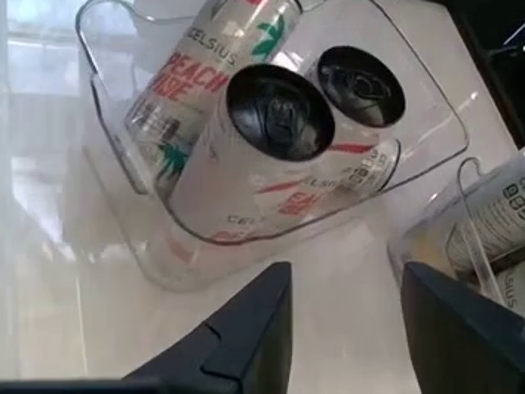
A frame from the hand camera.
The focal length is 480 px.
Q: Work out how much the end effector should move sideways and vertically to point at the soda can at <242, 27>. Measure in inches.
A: 2.0 left; 2.0 up
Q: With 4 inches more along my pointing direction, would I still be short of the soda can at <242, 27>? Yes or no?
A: yes
